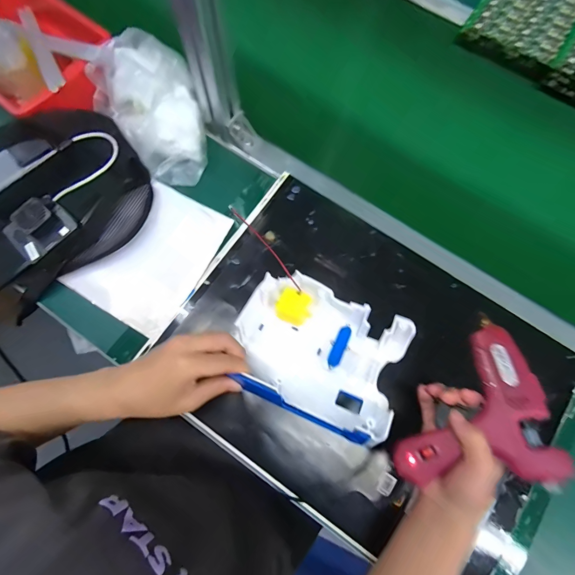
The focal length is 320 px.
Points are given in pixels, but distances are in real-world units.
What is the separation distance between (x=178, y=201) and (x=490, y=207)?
0.976 m

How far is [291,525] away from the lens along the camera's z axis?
462mm

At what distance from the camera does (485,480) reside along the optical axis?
28.4cm

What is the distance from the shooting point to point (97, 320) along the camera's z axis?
0.436 metres

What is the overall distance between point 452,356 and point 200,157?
1.498 feet

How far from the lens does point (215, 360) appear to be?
31.0 cm

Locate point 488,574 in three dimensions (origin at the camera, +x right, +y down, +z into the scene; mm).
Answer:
(230, 329, 361)

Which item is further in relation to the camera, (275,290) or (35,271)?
(35,271)

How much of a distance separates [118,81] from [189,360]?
41.9 cm

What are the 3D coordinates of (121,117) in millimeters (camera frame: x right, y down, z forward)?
(-255, -260, 499)

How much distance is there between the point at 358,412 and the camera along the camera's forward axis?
13.53 inches

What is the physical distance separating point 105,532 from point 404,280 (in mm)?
417

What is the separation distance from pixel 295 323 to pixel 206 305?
0.433 feet

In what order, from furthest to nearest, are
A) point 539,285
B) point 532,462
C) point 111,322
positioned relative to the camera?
point 539,285 > point 111,322 > point 532,462

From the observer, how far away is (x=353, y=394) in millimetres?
353

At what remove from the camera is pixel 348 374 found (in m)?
0.361

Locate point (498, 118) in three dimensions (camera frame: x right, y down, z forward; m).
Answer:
(0.604, -0.485, 0.938)

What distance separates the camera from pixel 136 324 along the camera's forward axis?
1.414ft

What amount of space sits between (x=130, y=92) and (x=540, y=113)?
1000mm

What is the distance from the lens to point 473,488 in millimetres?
289

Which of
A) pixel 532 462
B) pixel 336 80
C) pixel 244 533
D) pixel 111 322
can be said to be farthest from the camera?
pixel 336 80

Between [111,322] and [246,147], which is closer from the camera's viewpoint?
[111,322]

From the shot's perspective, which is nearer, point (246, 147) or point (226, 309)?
point (226, 309)
